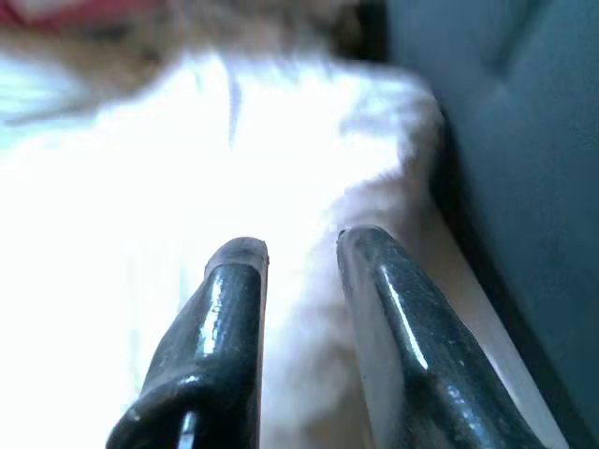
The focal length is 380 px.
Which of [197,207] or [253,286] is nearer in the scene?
[253,286]

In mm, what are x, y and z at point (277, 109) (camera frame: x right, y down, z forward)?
(-21, -112, 377)

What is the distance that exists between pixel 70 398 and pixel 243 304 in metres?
0.199

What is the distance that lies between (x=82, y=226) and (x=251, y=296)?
0.877 feet

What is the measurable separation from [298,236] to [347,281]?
0.594 ft

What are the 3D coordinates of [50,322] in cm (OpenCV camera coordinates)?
(-15.6, 6.4, 23.5)

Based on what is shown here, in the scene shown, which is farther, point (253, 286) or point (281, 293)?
point (281, 293)

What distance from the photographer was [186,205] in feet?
0.957

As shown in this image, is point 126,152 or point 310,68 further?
point 310,68

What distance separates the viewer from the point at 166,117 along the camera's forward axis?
1.207 feet

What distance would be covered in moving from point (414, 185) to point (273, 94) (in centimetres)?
17.4

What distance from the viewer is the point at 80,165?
332mm

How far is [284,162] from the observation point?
32.6cm

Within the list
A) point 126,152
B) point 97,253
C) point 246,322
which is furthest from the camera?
point 126,152

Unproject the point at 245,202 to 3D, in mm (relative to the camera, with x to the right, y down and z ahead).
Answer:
(-41, -15, 296)

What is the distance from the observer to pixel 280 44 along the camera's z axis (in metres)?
0.460

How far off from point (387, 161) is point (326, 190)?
70 millimetres

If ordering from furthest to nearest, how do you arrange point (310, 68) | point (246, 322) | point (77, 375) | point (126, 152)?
point (310, 68), point (126, 152), point (77, 375), point (246, 322)

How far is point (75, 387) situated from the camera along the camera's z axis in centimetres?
20.8

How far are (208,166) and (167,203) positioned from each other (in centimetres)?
5.1

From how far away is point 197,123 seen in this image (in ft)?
1.183

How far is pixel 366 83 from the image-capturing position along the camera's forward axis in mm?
403

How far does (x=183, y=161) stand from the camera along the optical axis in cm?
32.5
